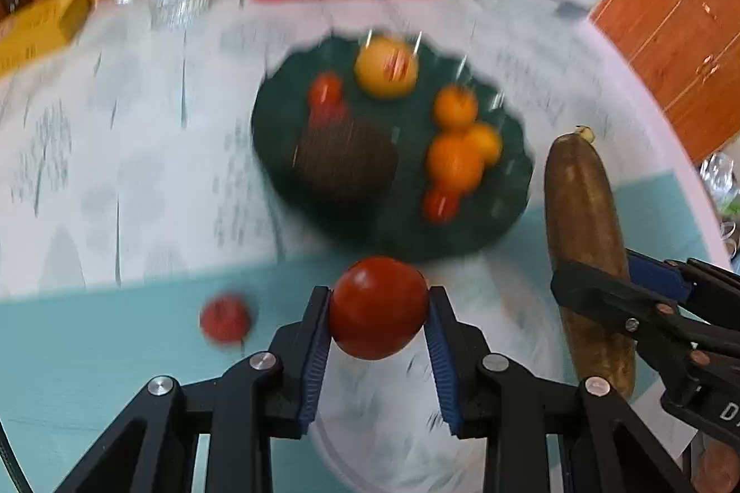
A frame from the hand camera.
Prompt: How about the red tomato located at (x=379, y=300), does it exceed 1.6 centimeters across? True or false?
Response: true

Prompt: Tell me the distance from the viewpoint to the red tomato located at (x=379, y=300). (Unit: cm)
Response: Somewhere near 10.7 centimeters.

